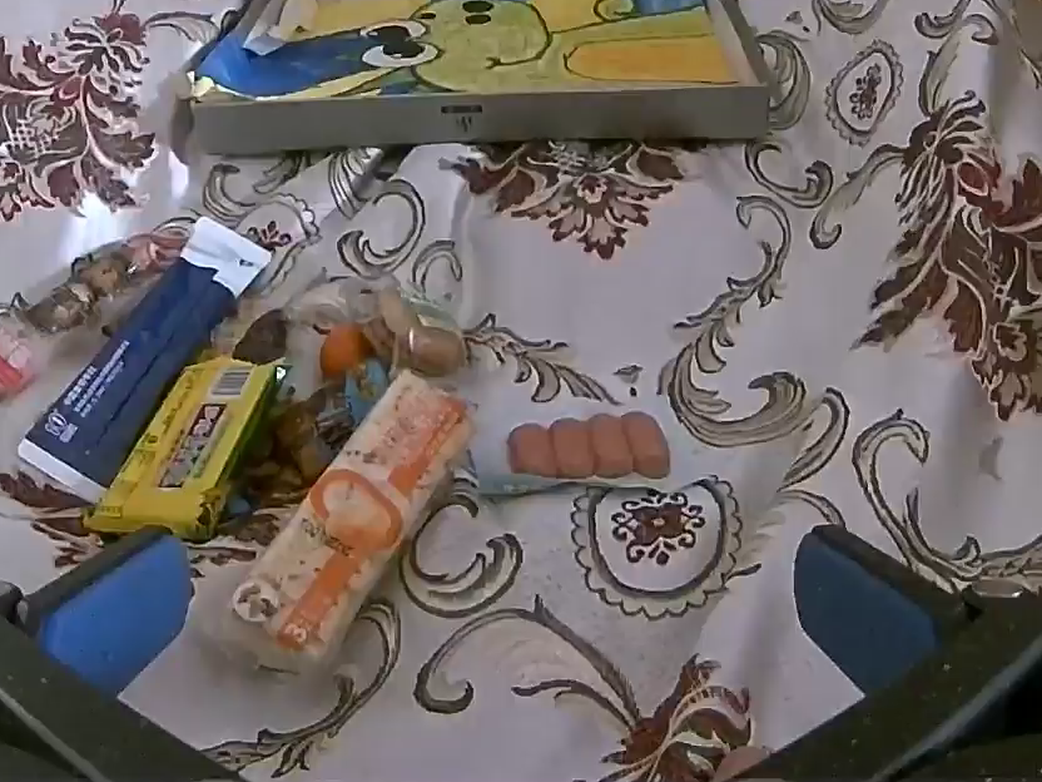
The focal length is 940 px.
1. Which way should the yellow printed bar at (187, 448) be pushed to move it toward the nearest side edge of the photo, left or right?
left
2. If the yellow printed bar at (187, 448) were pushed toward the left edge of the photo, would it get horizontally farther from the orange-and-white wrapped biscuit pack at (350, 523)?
yes
